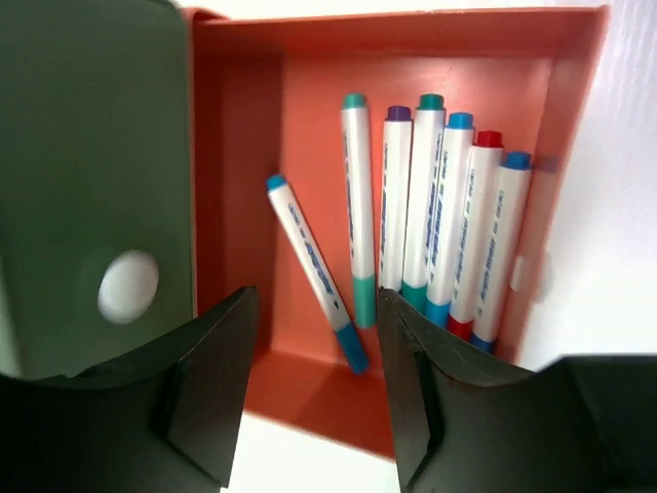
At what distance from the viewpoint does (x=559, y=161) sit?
130 mm

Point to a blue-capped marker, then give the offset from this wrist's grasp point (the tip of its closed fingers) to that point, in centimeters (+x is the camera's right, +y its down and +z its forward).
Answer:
(313, 269), offset (-0.4, -0.6, 7.4)

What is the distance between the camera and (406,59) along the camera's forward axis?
18.3 cm

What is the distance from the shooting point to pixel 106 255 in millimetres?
129

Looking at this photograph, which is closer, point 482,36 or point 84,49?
point 84,49

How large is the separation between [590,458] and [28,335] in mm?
134

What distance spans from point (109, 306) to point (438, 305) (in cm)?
14.8

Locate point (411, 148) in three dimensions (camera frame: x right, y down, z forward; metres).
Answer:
(0.038, -0.047, 0.193)

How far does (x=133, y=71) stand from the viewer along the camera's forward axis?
125mm

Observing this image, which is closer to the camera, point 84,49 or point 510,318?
point 84,49

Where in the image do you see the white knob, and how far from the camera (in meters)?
(128, 287), 0.133 meters

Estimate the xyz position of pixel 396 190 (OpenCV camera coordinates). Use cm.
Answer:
(3.1, -2.8, 19.7)

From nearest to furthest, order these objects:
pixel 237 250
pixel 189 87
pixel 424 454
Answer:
1. pixel 424 454
2. pixel 189 87
3. pixel 237 250

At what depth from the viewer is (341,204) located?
0.216 metres

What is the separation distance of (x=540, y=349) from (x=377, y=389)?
9.0 cm

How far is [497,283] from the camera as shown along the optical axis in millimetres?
190

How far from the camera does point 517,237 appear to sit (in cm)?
18.1

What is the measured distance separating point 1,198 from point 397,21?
0.128 metres

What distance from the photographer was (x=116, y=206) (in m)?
0.129
